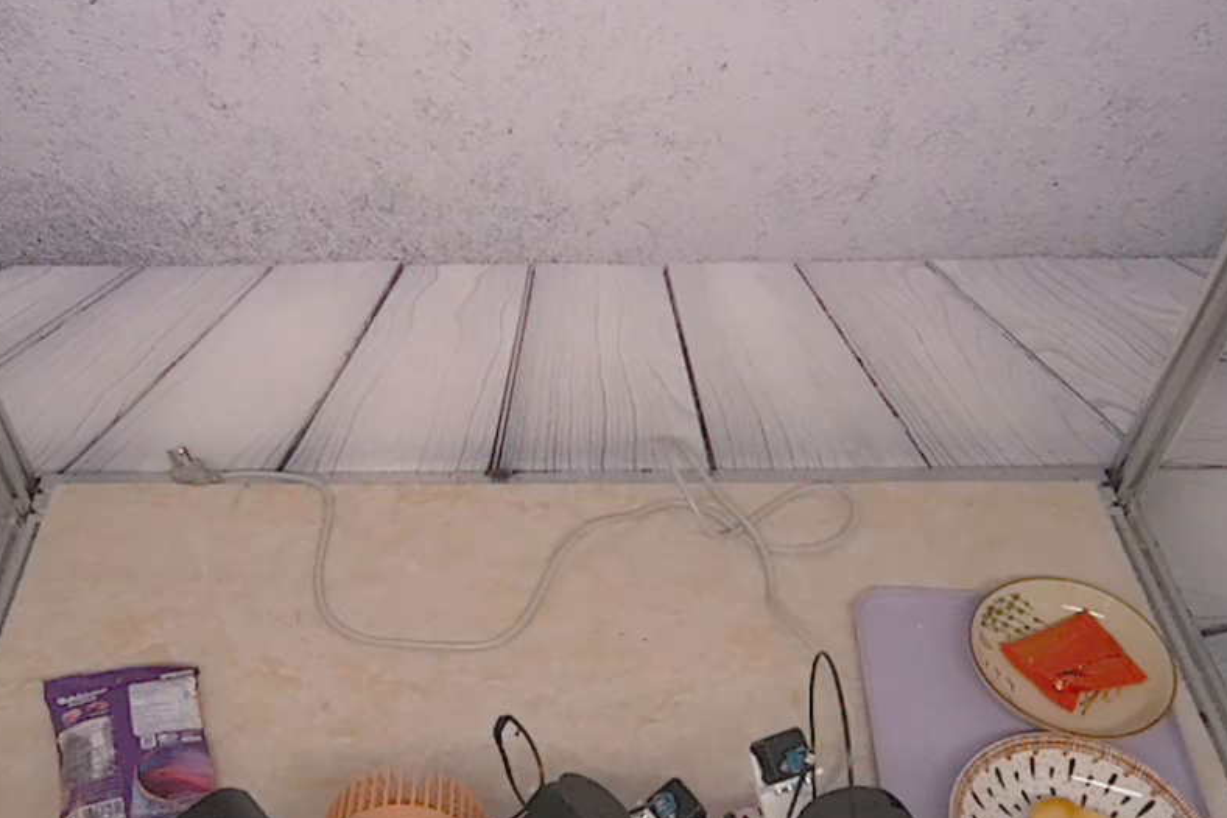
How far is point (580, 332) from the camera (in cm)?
113.4
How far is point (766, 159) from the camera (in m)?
1.00
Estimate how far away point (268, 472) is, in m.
1.27
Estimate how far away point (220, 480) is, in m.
1.25
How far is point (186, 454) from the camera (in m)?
1.25
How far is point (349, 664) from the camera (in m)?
1.09
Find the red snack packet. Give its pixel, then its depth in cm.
(1073, 658), 105.2 cm
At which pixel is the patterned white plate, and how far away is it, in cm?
(1019, 773), 98.3 cm
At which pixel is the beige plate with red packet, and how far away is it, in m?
(1070, 652), 1.064 m
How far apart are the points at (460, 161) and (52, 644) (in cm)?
58.3
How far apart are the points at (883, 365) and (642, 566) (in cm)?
31.0
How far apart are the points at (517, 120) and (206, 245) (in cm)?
30.6
